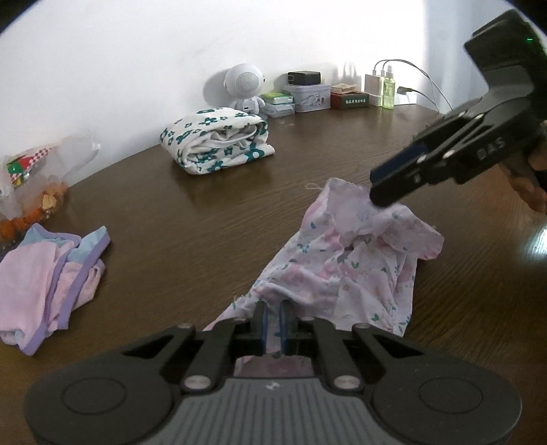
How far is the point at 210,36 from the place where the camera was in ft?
1.284

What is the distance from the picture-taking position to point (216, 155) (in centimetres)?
32.5

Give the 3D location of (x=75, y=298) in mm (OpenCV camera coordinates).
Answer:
(-188, 48, 185)

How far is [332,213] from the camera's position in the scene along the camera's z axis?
0.176m

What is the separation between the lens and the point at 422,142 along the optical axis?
179 millimetres

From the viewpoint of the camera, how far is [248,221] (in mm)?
252

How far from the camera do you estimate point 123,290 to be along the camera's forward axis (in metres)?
0.201

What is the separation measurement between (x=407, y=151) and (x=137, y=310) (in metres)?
0.264

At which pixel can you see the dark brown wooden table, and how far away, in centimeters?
[212,219], 26.1 centimeters

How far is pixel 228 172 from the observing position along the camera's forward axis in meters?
0.334

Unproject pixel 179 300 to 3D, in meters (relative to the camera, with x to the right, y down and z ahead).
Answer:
(-0.075, 0.042, 0.191)

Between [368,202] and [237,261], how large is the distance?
11.7 cm

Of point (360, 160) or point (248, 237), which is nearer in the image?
point (248, 237)

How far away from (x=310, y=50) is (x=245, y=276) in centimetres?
62.6

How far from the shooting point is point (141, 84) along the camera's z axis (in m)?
0.392

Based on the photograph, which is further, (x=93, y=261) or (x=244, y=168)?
(x=244, y=168)

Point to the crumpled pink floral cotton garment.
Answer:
(345,270)

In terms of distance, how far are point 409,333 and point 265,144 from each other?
0.312m

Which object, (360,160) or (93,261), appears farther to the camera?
(360,160)
